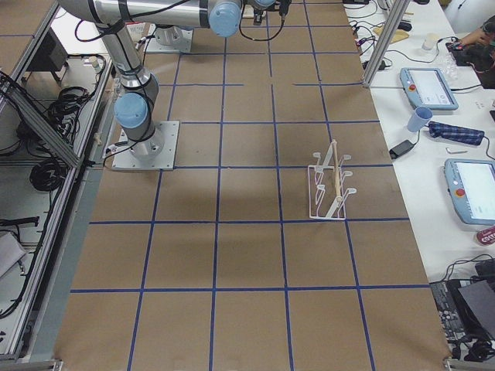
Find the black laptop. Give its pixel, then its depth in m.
(465, 308), 0.903 m
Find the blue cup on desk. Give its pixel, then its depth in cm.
(422, 114), 131.2 cm
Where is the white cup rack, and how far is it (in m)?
(328, 195), 1.107 m
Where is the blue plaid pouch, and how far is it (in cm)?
(450, 133), 131.0 cm
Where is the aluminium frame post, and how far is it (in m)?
(395, 17), 1.106 m
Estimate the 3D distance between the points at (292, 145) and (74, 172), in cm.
155.5
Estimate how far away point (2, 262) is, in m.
1.598
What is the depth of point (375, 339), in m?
0.867
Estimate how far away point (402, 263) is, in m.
0.979
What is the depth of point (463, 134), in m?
1.305
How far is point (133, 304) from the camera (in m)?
0.923
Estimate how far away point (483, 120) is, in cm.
139.4
